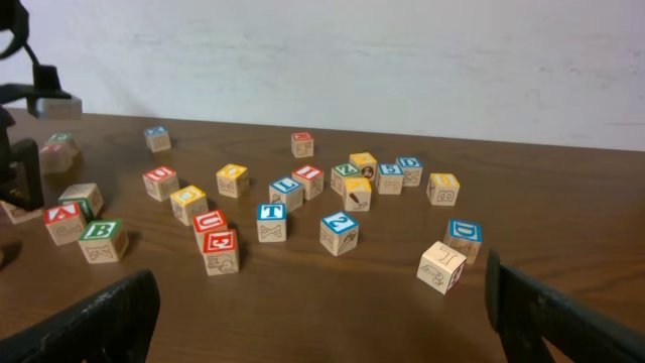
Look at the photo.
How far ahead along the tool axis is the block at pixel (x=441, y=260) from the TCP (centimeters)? 17.0 cm more.
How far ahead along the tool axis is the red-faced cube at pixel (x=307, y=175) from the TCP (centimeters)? 30.8 cm more.
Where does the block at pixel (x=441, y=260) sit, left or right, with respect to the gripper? Right, no doubt.
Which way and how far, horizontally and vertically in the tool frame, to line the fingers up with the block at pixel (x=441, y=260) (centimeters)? Go 11.1 cm right and 12.0 cm down.
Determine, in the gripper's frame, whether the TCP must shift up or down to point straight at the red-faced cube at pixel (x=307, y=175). The gripper should go down.
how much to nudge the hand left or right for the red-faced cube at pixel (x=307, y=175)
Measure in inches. From here, 0.7 in left.
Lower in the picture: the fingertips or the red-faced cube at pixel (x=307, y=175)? In the picture, the fingertips appear lower than the red-faced cube at pixel (x=307, y=175).
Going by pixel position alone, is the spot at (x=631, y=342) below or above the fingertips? In the shot, the spot at (x=631, y=342) is below the fingertips.
